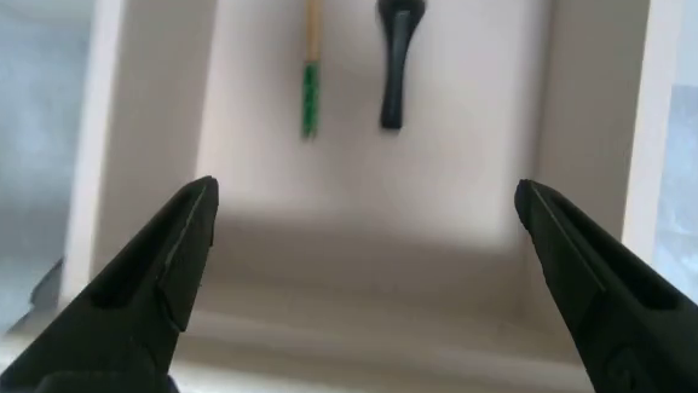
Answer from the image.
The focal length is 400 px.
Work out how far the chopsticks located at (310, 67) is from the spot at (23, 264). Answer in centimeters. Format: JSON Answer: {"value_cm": 87.5}
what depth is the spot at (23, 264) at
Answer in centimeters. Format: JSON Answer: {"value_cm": 86.4}
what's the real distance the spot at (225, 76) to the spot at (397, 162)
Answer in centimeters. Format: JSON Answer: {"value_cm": 20.2}
